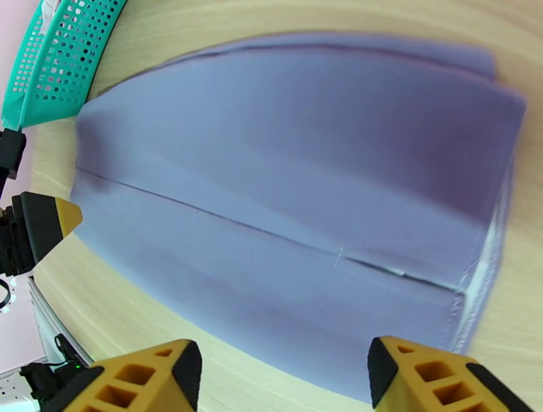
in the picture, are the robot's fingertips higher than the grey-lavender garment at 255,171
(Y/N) N
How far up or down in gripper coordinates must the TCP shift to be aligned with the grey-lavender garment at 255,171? up by 2.2 cm
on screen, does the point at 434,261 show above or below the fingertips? above
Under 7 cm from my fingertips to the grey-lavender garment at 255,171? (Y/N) N
